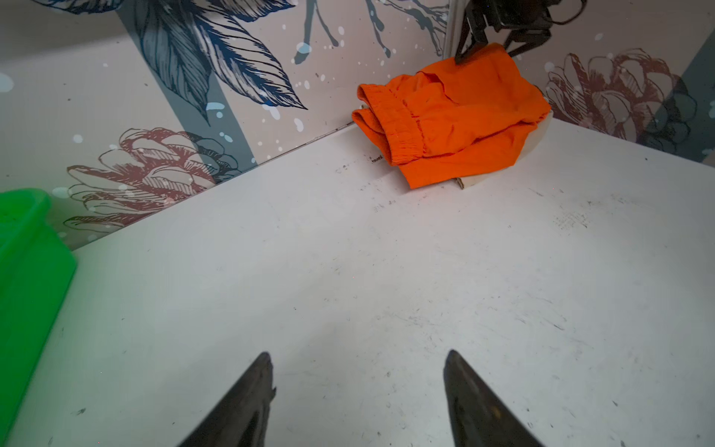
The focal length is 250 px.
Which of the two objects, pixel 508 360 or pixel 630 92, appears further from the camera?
pixel 630 92

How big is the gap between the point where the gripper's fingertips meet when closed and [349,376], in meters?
0.159

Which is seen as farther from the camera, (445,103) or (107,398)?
(445,103)

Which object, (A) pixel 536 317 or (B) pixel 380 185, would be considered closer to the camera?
(A) pixel 536 317

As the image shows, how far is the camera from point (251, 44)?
17.01 inches

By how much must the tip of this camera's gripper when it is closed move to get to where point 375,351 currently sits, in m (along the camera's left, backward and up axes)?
(-0.019, -0.148, -0.069)

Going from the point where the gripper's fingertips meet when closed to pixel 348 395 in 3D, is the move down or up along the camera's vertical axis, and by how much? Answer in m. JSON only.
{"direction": "down", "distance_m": 0.094}

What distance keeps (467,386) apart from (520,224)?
1.027 feet

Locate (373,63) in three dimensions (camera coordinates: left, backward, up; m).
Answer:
(-0.041, -0.577, 0.332)

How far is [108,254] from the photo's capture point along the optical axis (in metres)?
0.368

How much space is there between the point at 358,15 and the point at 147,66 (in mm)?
384

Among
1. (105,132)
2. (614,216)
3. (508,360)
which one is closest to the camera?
(508,360)

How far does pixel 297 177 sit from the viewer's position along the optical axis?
0.447 meters

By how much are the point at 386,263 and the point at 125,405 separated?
0.935 ft

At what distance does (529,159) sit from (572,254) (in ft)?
0.600

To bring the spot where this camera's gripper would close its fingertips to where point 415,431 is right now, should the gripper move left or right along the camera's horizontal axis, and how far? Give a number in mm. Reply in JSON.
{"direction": "right", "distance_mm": 48}

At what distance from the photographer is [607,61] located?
44.9cm

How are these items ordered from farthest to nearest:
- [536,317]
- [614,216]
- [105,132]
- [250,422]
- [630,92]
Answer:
[630,92], [105,132], [614,216], [536,317], [250,422]

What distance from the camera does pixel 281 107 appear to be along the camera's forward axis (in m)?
0.508

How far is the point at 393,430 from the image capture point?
20.1cm

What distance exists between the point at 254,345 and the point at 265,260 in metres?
0.103

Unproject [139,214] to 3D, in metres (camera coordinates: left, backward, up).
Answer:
(0.387, -0.446, 0.006)

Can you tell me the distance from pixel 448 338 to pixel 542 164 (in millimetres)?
326

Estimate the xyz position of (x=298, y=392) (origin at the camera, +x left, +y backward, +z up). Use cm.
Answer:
(5.2, -22.5, -14.7)

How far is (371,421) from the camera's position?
0.206 meters

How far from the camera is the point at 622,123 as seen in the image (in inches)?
18.54

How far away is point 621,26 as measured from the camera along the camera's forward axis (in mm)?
418
